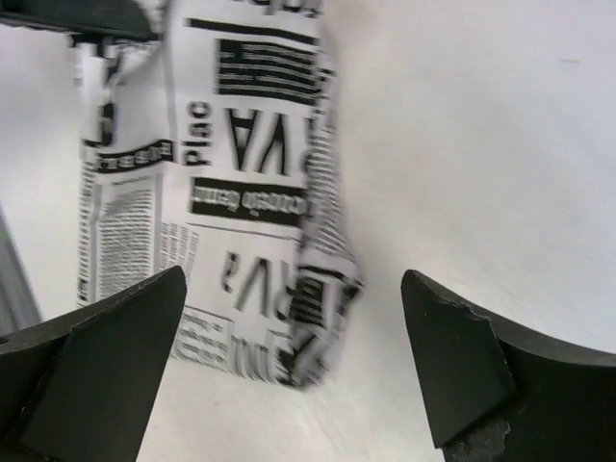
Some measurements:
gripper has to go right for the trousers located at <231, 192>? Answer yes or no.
no

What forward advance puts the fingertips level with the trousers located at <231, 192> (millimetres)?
145 mm

